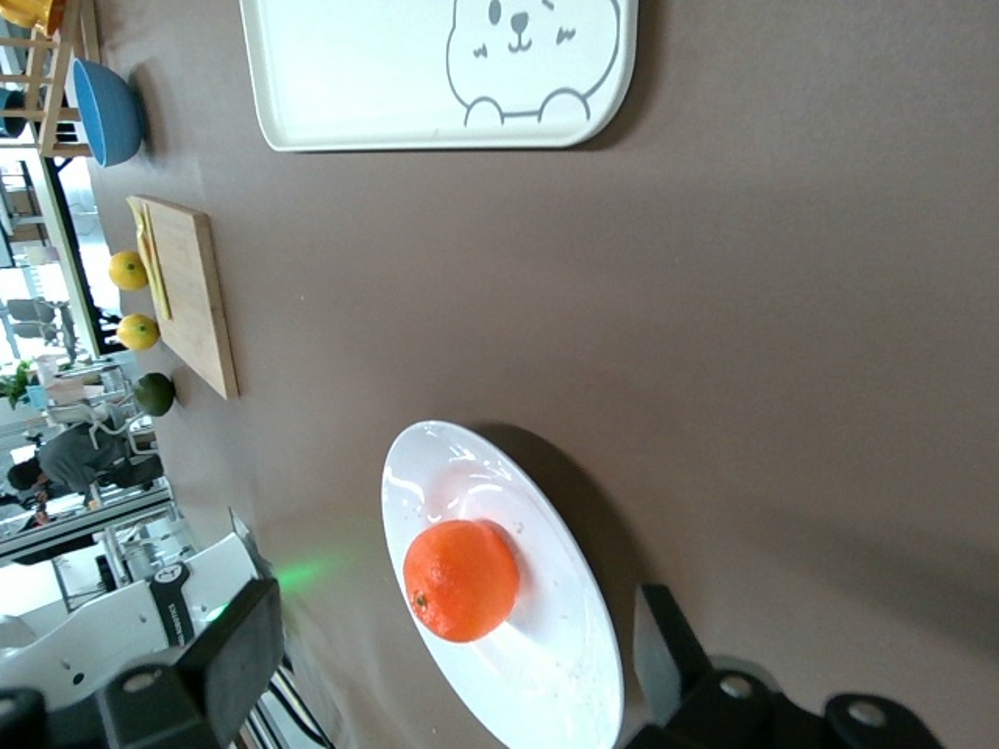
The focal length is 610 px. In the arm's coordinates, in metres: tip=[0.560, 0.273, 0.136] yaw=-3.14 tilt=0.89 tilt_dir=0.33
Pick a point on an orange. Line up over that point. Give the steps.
Orange: at (459, 568)
Where the gripper would land: (729, 439)
Offset right in the image ≈ -0.131 m
Offset up in the image ≈ -0.120 m
Image right, in the arm's axes = (cos(yaw), sin(yaw)) = (cos(-3.14), sin(-3.14)) = (-1.000, -0.002)
Image up, in the arm's axes = (-sin(yaw), cos(yaw)) = (0.002, -1.000)
Move = offset right × image right + offset up × image up = -0.131 × (-1.000, -0.002) + (-0.120) × (0.002, -1.000) = (0.131, 0.120) m
New position = tip + move = (0.560, 0.273) + (0.131, 0.120) = (0.691, 0.393) m
Length of the move = √(0.131² + 0.120²) = 0.178 m
Already lined up (within 0.02 m)? 0.178 ≥ 0.02, so no
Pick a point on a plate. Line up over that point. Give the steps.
Plate: at (542, 682)
Where the gripper would land: (729, 439)
Offset right in the image ≈ -0.095 m
Offset up in the image ≈ -0.208 m
Image right, in the arm's axes = (cos(yaw), sin(yaw)) = (cos(-3.14), sin(-3.14)) = (-1.000, -0.002)
Image up, in the arm's axes = (-sin(yaw), cos(yaw)) = (0.002, -1.000)
Move = offset right × image right + offset up × image up = -0.095 × (-1.000, -0.002) + (-0.208) × (0.002, -1.000) = (0.095, 0.208) m
New position = tip + move = (0.560, 0.273) + (0.095, 0.208) = (0.655, 0.481) m
Length of the move = √(0.095² + 0.208²) = 0.229 m
Already lined up (within 0.02 m)? 0.229 ≥ 0.02, so no
